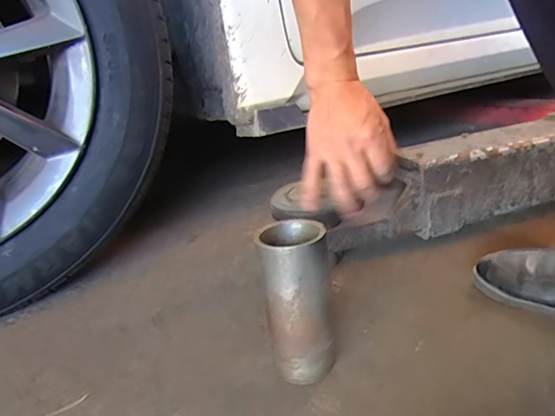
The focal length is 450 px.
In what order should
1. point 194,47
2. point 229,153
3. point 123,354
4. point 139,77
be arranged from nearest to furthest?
point 123,354, point 139,77, point 194,47, point 229,153

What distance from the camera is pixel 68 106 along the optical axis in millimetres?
542

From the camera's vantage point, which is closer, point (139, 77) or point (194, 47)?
point (139, 77)

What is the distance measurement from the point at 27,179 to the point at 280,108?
0.35m

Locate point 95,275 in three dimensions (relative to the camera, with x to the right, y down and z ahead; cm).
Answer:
(-24.7, 9.1, 62.4)

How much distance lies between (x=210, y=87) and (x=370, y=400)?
1.884 ft

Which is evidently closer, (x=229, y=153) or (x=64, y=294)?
(x=64, y=294)

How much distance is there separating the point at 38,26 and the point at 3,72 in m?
0.07

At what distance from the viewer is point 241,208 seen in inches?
32.72

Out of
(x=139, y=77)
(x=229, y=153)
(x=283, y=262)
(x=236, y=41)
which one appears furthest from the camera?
(x=229, y=153)

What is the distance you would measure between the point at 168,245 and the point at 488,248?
1.535ft

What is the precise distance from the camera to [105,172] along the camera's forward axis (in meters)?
0.55

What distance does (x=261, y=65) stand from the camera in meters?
0.66

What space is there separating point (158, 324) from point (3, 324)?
0.632 feet

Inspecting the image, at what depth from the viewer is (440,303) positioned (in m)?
0.47

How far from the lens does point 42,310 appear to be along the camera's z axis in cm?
56.0

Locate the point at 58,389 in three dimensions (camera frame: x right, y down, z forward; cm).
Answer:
(-19.5, 16.2, 41.7)

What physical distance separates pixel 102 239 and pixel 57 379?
0.19 metres

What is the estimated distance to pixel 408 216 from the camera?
0.56m

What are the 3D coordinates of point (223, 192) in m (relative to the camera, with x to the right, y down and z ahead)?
(-0.109, -0.033, 0.918)

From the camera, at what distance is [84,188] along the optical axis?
21.55 inches

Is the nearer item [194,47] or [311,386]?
[311,386]

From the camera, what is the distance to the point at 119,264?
2.178 ft
